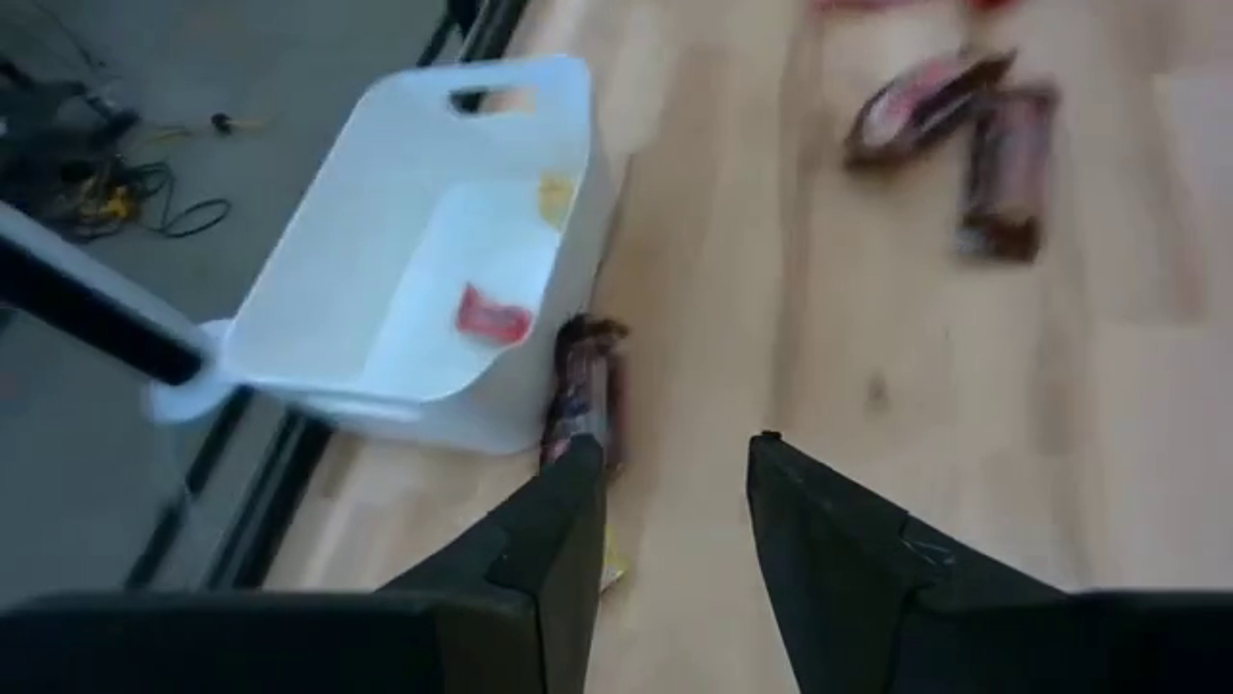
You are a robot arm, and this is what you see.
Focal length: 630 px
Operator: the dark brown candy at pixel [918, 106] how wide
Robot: Approx. 0.037 meters
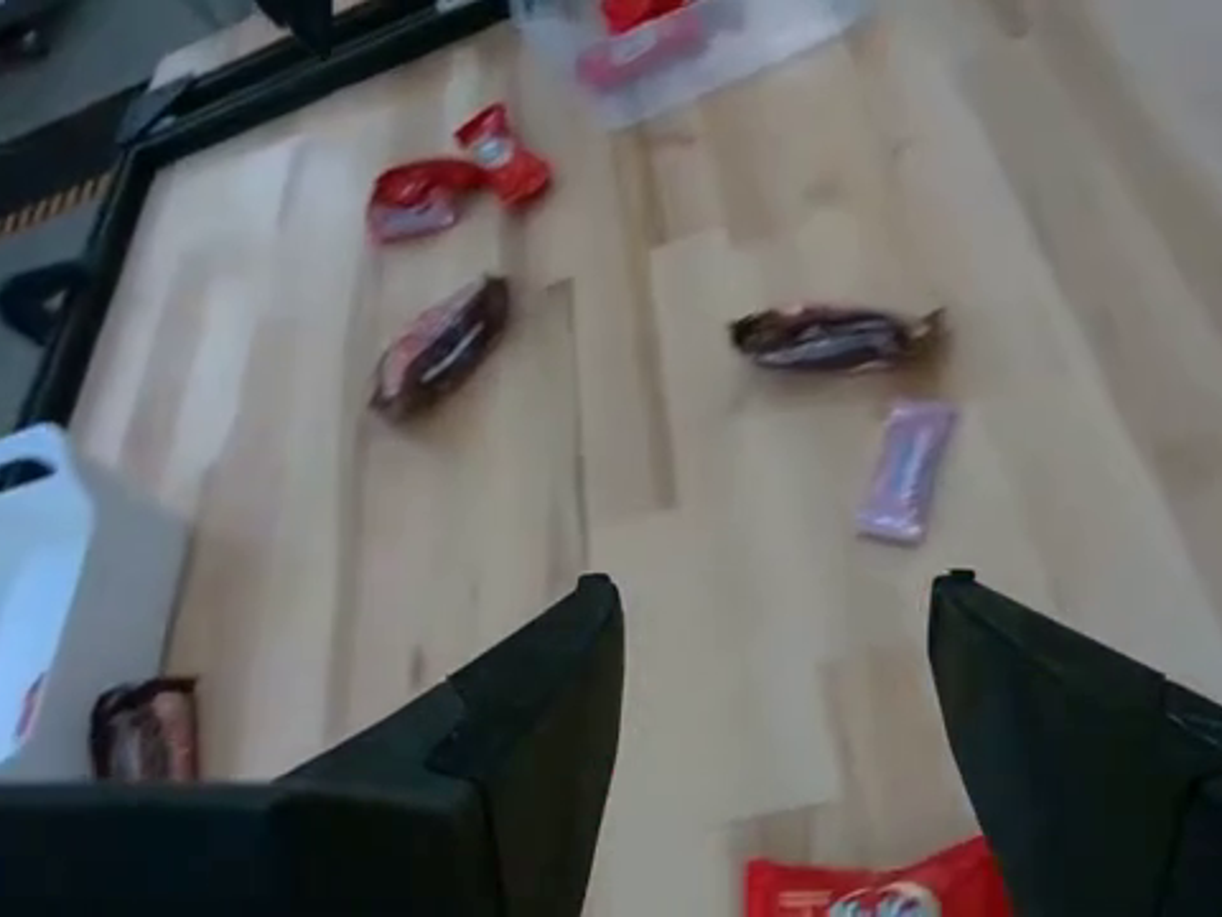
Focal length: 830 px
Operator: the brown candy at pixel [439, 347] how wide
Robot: Approx. 0.039 meters
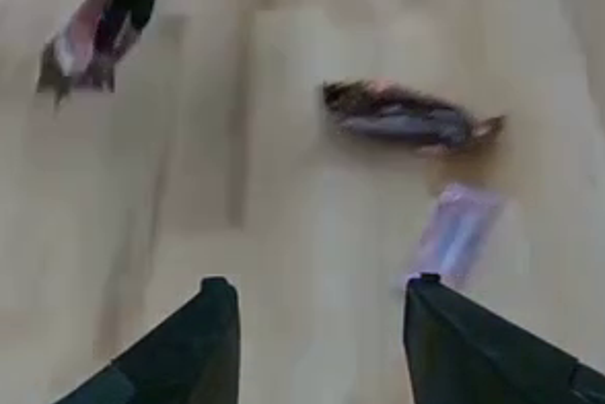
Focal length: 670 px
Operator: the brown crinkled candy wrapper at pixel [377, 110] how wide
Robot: Approx. 0.026 meters
